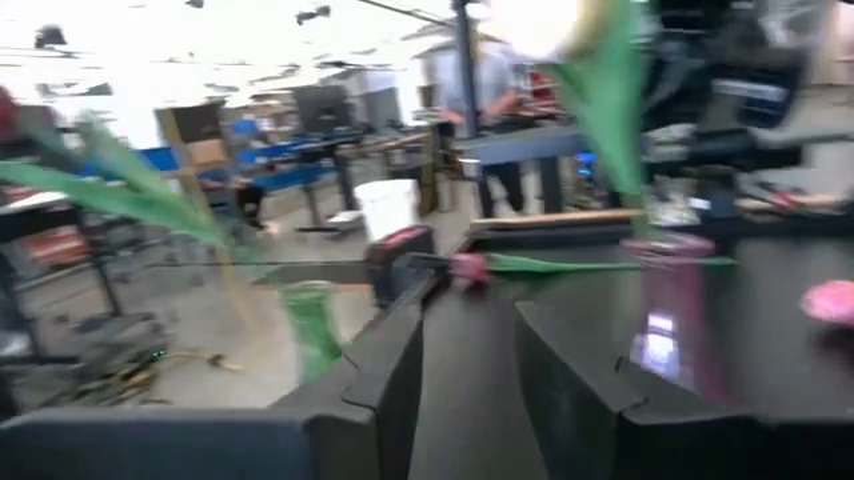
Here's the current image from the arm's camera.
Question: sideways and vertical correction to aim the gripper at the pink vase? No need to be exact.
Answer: 11cm to the right and 7cm down should do it.

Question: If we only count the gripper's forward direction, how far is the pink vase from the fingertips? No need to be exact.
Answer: 9cm forward.

